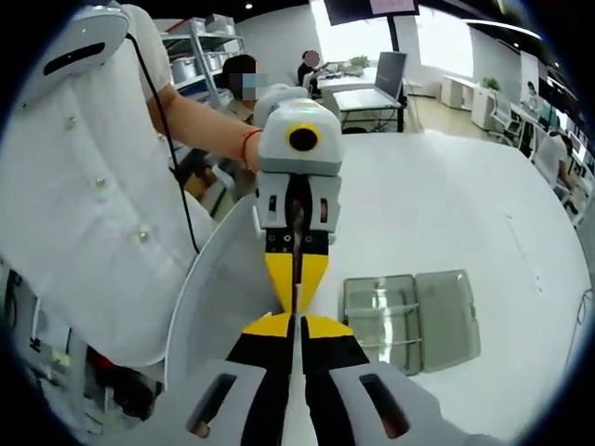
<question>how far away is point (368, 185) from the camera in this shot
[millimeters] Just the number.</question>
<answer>488</answer>
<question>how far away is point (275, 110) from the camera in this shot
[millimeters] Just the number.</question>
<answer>136</answer>
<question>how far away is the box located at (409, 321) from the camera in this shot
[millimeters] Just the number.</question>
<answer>251</answer>
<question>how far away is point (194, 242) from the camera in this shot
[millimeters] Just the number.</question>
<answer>251</answer>
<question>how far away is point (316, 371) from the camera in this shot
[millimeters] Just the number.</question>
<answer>57</answer>
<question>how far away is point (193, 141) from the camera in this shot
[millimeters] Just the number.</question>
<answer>271</answer>
